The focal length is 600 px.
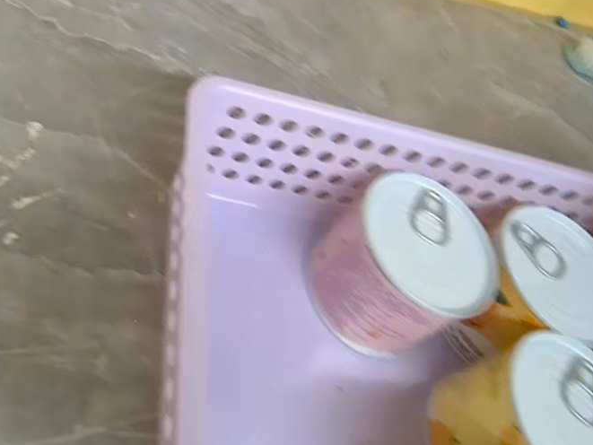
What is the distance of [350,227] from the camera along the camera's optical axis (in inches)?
13.00

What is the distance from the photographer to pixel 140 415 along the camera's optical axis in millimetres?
283

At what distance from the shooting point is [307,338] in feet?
1.133

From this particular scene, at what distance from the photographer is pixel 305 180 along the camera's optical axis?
0.348m

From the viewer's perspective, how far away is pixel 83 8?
0.383 meters

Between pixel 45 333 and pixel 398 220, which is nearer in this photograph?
pixel 45 333

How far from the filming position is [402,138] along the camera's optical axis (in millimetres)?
336

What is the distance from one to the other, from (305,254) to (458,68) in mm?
259

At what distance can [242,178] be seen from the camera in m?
0.342

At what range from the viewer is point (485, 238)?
0.353m

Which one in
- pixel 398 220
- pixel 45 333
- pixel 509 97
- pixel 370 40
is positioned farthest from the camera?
pixel 509 97

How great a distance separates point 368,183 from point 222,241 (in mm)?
87

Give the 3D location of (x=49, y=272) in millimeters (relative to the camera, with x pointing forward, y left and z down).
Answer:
(290, 125, 24)

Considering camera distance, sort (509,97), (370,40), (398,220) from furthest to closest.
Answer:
1. (509,97)
2. (370,40)
3. (398,220)

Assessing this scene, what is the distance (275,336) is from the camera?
336 millimetres

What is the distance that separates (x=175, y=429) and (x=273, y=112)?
0.153 meters

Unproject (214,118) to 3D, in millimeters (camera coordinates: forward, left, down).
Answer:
(298, 42, -49)

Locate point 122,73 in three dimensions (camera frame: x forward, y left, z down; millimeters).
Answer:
(373, 114, -92)

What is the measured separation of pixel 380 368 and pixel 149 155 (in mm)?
171

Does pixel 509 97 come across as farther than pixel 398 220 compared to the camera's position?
Yes

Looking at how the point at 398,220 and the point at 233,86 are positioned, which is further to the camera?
the point at 398,220

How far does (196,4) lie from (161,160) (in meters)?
0.145

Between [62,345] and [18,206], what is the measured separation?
0.074 metres
